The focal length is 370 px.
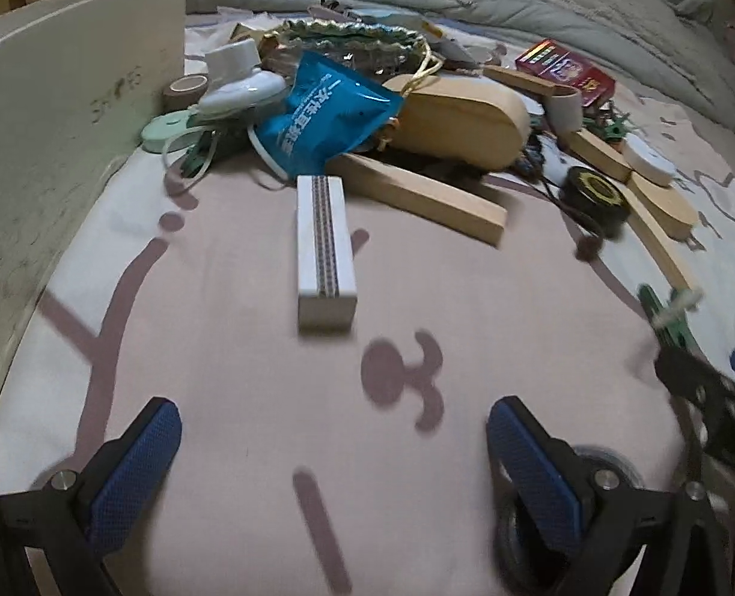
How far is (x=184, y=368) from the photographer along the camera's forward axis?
4.38 inches

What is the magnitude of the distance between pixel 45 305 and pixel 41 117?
84mm

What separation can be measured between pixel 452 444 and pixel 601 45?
91.5 cm

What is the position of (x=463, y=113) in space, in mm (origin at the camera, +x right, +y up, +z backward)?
(47, 86, -154)

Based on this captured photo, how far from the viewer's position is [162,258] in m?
0.136

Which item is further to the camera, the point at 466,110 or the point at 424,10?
the point at 424,10

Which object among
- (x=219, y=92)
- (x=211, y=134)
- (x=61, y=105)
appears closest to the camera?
(x=61, y=105)

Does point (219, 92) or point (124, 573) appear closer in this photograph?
point (124, 573)

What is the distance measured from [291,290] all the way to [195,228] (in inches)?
2.26

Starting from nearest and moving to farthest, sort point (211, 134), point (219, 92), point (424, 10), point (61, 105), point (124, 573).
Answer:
point (124, 573) < point (61, 105) < point (219, 92) < point (211, 134) < point (424, 10)

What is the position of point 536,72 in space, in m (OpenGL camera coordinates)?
(0.163, 0.208, -0.271)

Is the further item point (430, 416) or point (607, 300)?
point (607, 300)

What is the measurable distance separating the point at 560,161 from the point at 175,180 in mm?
243

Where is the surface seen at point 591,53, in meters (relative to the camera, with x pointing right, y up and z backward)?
(0.517, 0.537, -0.574)

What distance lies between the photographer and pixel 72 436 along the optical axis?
8.9cm

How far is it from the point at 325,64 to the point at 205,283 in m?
0.120

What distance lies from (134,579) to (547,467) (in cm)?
11.8

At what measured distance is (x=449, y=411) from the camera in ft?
0.371

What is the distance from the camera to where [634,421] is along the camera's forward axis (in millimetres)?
113

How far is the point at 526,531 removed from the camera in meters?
0.088

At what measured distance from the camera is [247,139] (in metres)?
0.190

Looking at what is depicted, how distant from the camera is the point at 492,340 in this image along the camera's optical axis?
0.131 m

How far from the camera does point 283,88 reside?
16.8 centimetres
